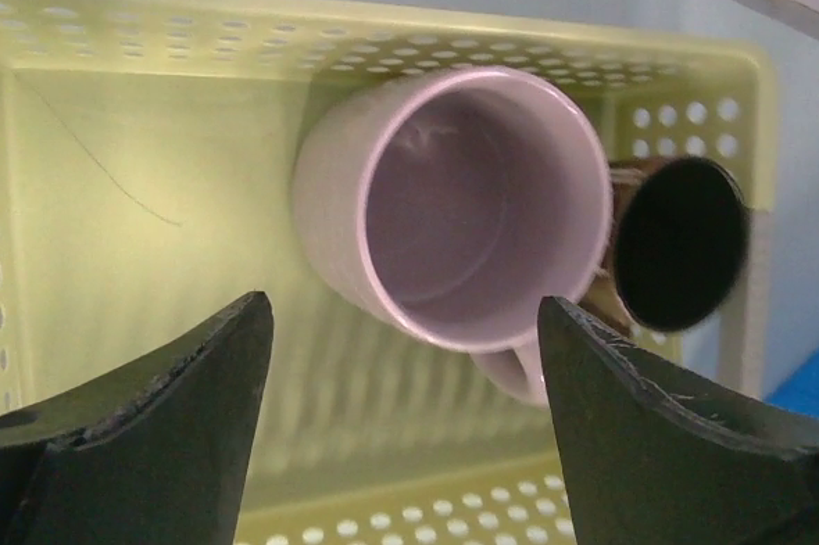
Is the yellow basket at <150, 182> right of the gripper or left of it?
left
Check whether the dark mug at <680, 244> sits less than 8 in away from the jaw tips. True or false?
true
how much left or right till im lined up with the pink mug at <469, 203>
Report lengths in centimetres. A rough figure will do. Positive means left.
-3
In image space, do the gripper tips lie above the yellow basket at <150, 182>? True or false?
false
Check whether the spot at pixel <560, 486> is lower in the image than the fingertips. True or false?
true
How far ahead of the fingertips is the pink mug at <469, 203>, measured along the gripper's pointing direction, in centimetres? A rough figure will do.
11
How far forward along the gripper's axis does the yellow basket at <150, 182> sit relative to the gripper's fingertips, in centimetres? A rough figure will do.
8
